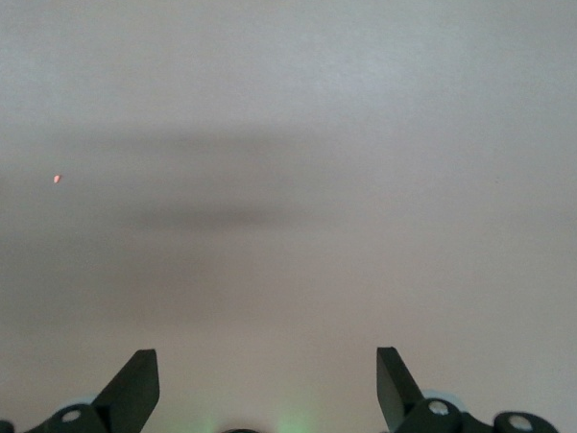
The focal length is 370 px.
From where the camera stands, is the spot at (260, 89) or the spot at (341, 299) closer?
the spot at (260, 89)
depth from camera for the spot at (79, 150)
0.543 meters
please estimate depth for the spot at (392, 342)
0.633 meters
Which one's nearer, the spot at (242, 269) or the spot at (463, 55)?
the spot at (463, 55)
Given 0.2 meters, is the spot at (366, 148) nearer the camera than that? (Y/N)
N
